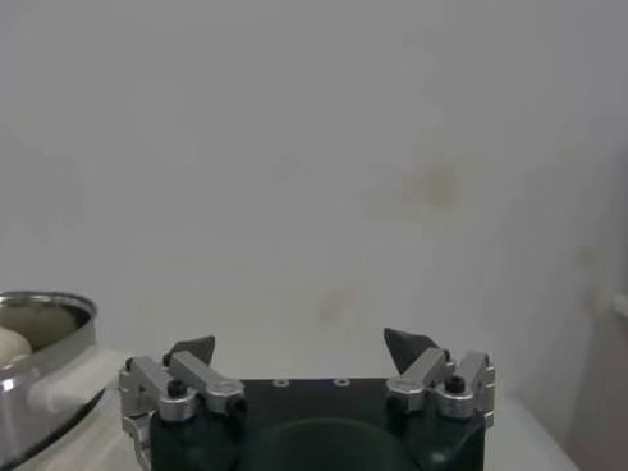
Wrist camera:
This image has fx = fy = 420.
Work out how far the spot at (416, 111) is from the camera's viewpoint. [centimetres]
Approx. 59.3 cm
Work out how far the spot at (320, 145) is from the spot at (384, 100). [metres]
Approx. 0.106 m
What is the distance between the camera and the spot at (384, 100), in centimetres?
Approx. 59.2 cm
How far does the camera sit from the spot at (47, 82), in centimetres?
Approx. 60.7 cm
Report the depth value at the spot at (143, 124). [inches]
Approx. 24.0 in
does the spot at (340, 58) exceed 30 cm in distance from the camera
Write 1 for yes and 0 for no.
1
